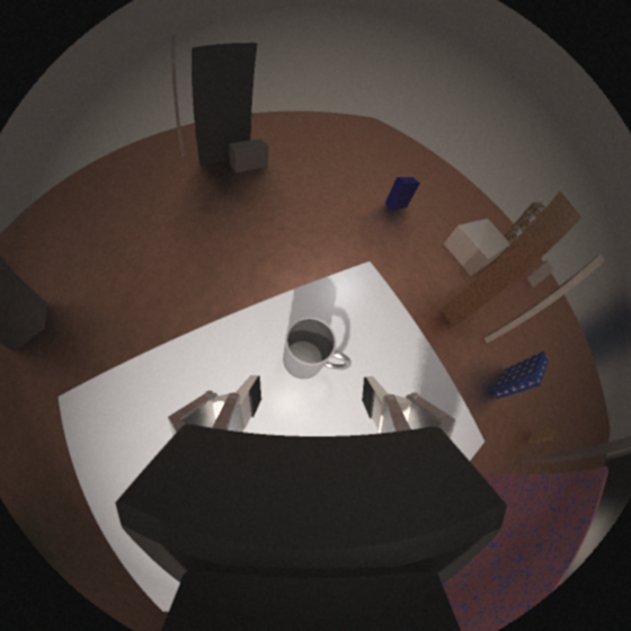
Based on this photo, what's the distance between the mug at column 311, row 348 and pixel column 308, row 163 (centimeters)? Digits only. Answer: 226.5
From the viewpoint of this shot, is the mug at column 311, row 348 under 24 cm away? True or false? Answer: False.
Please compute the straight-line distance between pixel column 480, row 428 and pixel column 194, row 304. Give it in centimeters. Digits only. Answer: 184.0
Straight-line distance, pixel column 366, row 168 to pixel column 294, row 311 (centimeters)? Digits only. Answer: 247.8
